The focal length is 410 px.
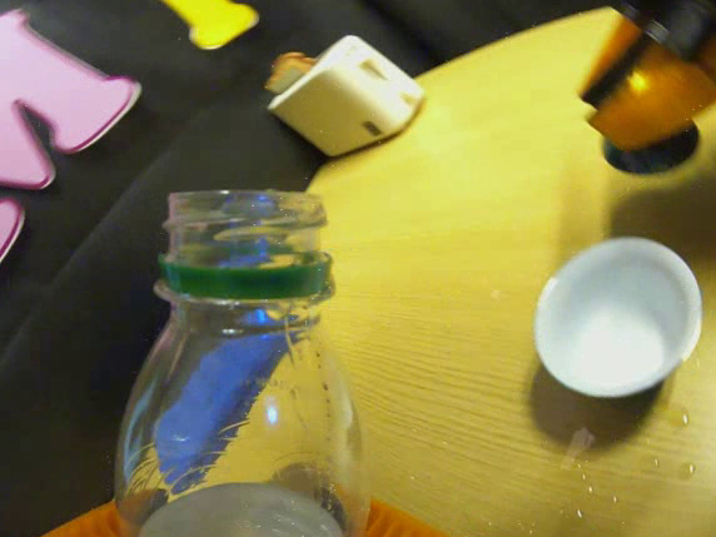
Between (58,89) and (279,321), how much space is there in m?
0.48

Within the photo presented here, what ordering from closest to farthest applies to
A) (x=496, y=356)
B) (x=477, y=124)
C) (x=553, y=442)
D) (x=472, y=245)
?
(x=553, y=442) → (x=496, y=356) → (x=472, y=245) → (x=477, y=124)

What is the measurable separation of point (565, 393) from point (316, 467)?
0.570 ft

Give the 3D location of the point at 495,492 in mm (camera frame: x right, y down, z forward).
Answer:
(84, 126, 171)

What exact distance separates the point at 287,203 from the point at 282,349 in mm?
32

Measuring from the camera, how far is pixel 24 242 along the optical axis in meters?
0.30

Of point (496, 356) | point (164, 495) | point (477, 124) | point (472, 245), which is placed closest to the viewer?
point (164, 495)

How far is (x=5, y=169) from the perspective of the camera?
285mm

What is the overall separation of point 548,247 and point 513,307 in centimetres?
5.7

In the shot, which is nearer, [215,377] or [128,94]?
[215,377]

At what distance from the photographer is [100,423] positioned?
14.10 inches

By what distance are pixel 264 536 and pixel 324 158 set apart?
593 mm

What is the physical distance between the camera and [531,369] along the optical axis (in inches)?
8.38

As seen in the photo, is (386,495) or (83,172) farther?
(83,172)

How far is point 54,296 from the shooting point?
32.8cm

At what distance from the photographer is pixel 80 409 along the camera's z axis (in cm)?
34.2

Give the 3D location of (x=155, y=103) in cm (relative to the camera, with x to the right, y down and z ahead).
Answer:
(-22.8, -24.1, 40.5)

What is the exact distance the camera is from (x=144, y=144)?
1.311ft

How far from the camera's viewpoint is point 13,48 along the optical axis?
26.8 cm

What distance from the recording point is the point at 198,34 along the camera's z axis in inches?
16.58

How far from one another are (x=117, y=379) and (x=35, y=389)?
0.328ft

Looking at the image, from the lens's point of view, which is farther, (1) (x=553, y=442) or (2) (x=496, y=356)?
(2) (x=496, y=356)

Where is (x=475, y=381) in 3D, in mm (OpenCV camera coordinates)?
(78, 76, 235)
